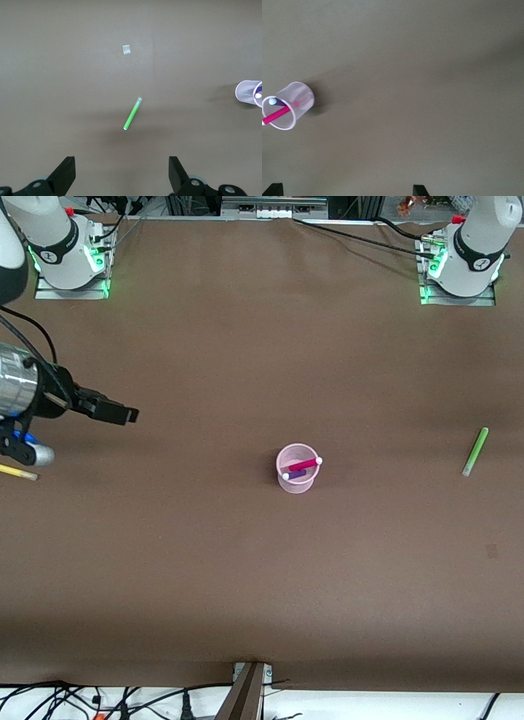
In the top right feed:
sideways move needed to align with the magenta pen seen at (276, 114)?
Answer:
19.5 cm left or so.
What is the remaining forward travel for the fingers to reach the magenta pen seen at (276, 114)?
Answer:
About 35.6 cm, forward only.
